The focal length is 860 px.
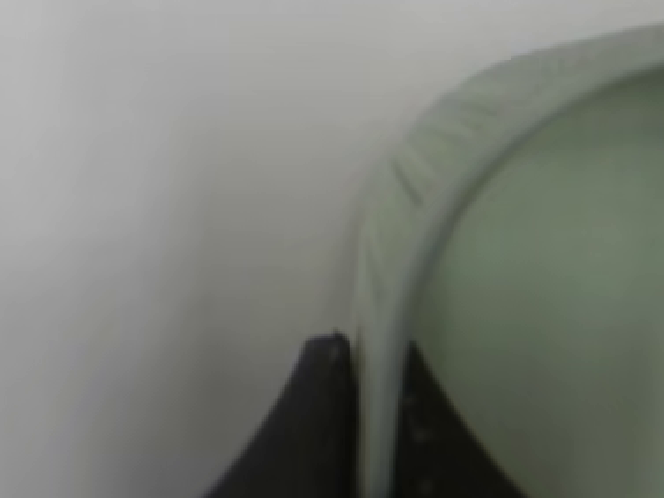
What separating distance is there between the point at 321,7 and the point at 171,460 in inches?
4.34

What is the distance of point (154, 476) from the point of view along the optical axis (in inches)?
8.18

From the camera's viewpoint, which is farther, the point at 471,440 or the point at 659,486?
the point at 659,486

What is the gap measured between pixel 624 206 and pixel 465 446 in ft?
0.357

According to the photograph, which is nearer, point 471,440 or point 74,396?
point 471,440

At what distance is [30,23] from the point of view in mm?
182

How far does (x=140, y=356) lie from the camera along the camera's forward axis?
20.1cm

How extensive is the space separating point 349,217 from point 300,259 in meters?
0.015

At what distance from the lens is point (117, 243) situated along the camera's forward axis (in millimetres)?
195

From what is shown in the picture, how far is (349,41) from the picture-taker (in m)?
0.196

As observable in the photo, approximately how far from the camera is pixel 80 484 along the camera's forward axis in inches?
8.04

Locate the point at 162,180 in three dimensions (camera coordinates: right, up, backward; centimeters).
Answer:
(-3.8, 1.5, -19.4)

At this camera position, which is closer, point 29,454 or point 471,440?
point 471,440

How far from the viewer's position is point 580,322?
18.7cm

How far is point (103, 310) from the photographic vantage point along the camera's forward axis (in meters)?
0.197

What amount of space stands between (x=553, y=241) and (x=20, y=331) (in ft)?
0.385

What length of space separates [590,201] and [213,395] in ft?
0.316

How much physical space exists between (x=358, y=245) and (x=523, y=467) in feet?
0.200

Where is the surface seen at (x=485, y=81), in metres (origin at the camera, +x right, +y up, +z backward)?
(0.036, 0.039, -0.199)

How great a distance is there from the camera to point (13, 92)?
0.184 meters

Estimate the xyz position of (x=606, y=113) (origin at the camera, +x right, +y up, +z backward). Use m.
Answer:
(0.058, 0.029, -0.181)
